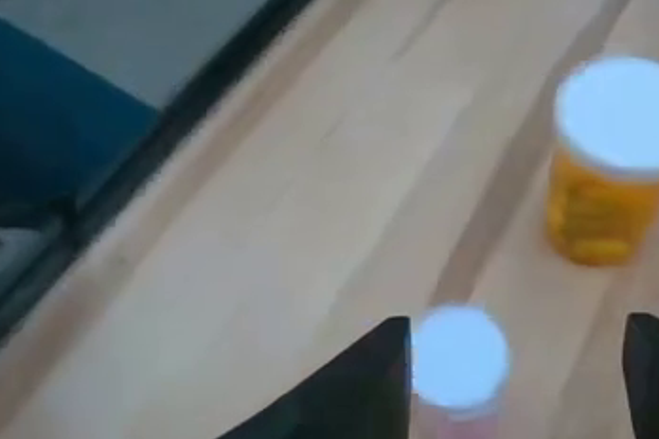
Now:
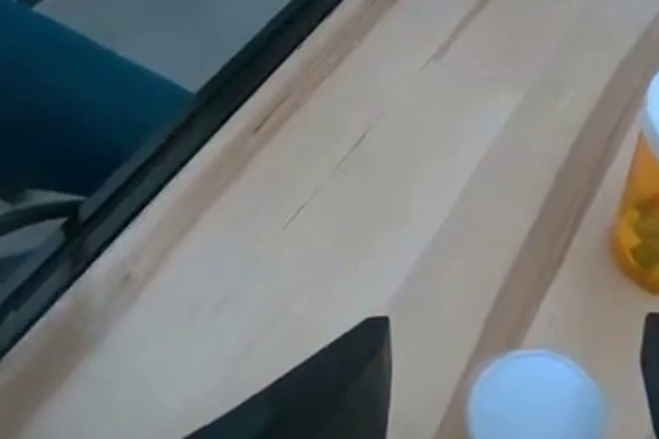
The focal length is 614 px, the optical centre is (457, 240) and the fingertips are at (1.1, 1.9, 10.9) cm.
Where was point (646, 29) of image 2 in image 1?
[581, 31]
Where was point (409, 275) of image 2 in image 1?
[369, 253]
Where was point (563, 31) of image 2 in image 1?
[509, 33]
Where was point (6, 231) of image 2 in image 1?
[10, 220]
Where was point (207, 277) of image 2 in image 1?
[192, 259]
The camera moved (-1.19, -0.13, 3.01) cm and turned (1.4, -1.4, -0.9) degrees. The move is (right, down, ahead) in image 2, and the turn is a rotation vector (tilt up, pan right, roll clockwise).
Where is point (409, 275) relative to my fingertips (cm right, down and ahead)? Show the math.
Match in image 1: (369, 253)
Lens distortion: small
With the camera's turn undone = (369, 253) rotated by (-1.4, 1.4, 0.9) degrees = (384, 267)
Parallax in x = 384 − 409 = -25 px
Pixels from centre = 384 − 457 = -73 px
Depth = (focal length × move right − pixels from centre × move ahead) / parallax = (614 × (-1.19) − (-73) × 3.01) / (-25) = (-730.66 − (-219.73)) / (-25) = -510.93 / (-25) = 20.4 cm
Right of the camera = (x − centre x) × depth / focal length = (409 − 457) × 20.4 / 614 = -1.6 cm
Down from the camera = (y − centre y) × depth / focal length = (275 − 240) × 20.4 / 614 = 1.2 cm
From the fingertips = (right, down, depth) − fingertips = (-1.6, 1.2, 20.4) − (1.1, 1.9, 10.9) = (-2.7, -0.7, 9.5) cm
Between the fingers? no
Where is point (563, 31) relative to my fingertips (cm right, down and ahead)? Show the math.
Match in image 1: (509, 33)
Lens distortion: small
With the camera's turn undone = (509, 33) rotated by (-1.4, 1.4, 0.9) degrees = (527, 50)
Parallax in x = 527 − 563 = -36 px
Pixels from centre = 527 − 457 = 70 px
Depth = (focal length × move right − pixels from centre × move ahead) / parallax = (614 × (-1.19) − 70 × 3.01) / (-36) = (-730.66 − 210.7) / (-36) = -941.36 / (-36) = 26.1 cm
Right of the camera = (x − centre x) × depth / focal length = (563 − 457) × 26.1 / 614 = 4.5 cm
Down from the camera = (y − centre y) × depth / focal length = (31 − 240) × 26.1 / 614 = -8.9 cm
From the fingertips = (right, down, depth) − fingertips = (4.5, -8.9, 26.1) − (1.1, 1.9, 10.9) = (3.4, -10.8, 15.2) cm
Between the fingers? no
